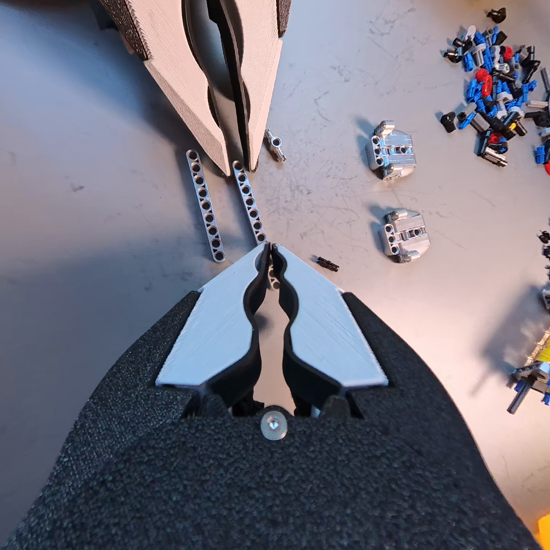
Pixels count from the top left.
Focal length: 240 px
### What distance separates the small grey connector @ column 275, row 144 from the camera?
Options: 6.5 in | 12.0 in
6.5 in

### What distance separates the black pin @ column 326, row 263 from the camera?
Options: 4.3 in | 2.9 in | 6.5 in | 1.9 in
6.5 in

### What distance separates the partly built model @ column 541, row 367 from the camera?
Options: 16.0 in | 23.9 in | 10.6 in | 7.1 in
7.1 in

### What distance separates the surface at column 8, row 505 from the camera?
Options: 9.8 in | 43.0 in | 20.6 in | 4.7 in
4.7 in

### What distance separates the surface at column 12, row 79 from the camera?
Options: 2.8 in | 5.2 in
5.2 in

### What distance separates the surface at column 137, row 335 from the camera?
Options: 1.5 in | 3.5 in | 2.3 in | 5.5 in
5.5 in

